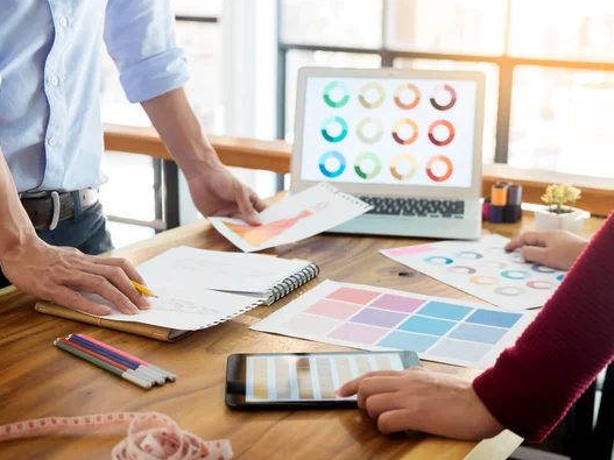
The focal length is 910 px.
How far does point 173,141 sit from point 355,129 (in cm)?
37

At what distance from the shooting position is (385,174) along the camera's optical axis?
1848mm

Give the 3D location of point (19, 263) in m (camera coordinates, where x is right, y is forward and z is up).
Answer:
(-0.41, 1.29, -0.05)

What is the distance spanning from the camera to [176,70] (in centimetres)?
181

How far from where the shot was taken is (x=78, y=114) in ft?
5.38

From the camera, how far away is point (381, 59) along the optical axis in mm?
4885

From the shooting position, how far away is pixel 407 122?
72.1 inches

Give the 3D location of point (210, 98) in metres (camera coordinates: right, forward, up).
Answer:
(-0.58, 5.42, 0.79)

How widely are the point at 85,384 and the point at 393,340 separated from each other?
410mm

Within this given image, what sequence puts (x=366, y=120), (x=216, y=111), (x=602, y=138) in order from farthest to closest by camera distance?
1. (x=216, y=111)
2. (x=602, y=138)
3. (x=366, y=120)

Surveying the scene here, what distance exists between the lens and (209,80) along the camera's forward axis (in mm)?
5409

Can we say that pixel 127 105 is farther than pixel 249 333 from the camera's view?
Yes

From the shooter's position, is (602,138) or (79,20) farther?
(602,138)

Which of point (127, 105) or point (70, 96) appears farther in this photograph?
point (127, 105)

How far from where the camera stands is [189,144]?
181 centimetres

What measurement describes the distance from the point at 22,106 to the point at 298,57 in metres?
3.79

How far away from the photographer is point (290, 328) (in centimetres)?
127

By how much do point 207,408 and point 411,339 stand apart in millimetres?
329

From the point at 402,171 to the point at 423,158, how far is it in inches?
1.9

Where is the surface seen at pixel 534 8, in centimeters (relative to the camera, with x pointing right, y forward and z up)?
(111, 444, 108)

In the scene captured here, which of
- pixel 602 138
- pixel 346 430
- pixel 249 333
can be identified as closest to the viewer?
pixel 346 430

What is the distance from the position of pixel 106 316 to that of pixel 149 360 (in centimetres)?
13

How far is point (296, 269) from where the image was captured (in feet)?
4.84
